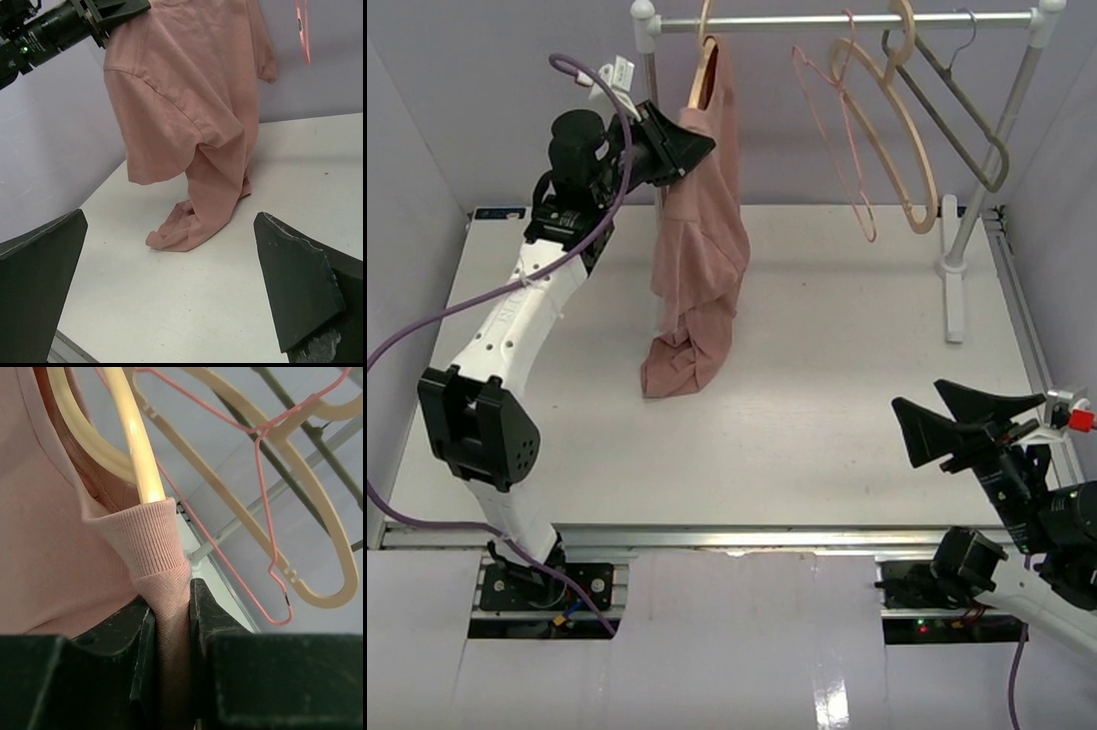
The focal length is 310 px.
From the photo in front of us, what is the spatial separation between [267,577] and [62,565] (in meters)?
0.70

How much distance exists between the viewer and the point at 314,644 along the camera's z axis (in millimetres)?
34

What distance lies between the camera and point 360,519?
0.66 m

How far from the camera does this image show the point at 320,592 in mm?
743

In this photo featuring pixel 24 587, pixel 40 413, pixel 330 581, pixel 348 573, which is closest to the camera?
pixel 40 413

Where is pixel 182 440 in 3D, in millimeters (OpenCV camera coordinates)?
(2, -146, 421)

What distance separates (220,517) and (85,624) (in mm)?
730

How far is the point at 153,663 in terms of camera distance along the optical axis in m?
0.10

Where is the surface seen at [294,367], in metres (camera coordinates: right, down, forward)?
(0.232, -0.368, 0.627)

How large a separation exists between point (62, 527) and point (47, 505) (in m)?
0.02

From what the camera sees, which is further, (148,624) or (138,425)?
(138,425)

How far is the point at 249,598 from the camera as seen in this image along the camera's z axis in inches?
33.77

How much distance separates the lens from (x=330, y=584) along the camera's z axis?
28.60 inches

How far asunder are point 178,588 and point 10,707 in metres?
0.08

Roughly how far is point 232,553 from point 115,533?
78.2 cm

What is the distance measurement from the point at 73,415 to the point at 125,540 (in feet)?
0.24

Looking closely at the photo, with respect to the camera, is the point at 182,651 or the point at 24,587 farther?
the point at 24,587

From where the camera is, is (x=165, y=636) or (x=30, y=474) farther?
(x=30, y=474)

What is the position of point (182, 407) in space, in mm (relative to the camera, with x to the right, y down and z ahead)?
(3, -269, 595)

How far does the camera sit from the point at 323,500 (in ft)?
1.19

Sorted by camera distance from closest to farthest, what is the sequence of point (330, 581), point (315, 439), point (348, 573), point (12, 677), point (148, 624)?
point (12, 677), point (148, 624), point (348, 573), point (315, 439), point (330, 581)

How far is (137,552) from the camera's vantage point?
104mm

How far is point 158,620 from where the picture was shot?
104 millimetres
